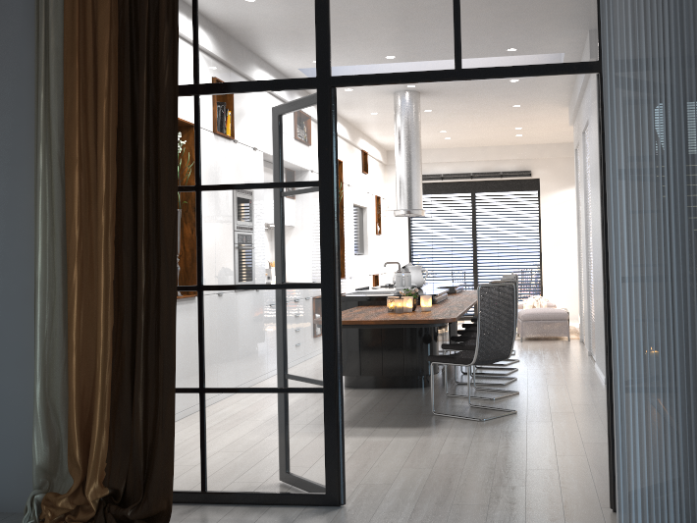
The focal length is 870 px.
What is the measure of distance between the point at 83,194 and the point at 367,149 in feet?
35.5

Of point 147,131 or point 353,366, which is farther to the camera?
point 353,366

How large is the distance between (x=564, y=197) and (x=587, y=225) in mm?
6179

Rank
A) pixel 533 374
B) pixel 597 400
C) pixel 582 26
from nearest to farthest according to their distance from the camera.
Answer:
pixel 582 26, pixel 597 400, pixel 533 374

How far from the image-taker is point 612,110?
385 cm

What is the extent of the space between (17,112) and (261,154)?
1.25m

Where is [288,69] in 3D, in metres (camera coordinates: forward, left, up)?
(4.41, 0.31, 0.98)

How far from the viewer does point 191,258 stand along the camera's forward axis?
4527 millimetres

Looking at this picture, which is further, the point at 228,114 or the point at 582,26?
the point at 228,114

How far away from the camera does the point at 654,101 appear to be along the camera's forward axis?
382 cm

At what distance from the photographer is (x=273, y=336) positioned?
14.6ft

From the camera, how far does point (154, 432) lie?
4.17 meters

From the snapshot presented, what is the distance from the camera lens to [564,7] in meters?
4.13

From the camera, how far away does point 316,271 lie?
4.39 meters

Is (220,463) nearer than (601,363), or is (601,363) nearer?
(220,463)

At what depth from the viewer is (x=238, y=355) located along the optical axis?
4.48 m

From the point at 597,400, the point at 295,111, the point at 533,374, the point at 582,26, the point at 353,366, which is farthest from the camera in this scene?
the point at 533,374

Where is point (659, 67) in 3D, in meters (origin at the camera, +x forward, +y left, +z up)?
(3.81, -1.39, 0.87)

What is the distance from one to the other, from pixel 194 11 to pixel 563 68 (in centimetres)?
191

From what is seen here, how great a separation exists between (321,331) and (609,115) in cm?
174

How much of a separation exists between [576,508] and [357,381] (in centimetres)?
428

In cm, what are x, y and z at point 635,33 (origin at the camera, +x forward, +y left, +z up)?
(381, -129, 102)

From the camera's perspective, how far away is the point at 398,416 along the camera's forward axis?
6781 mm
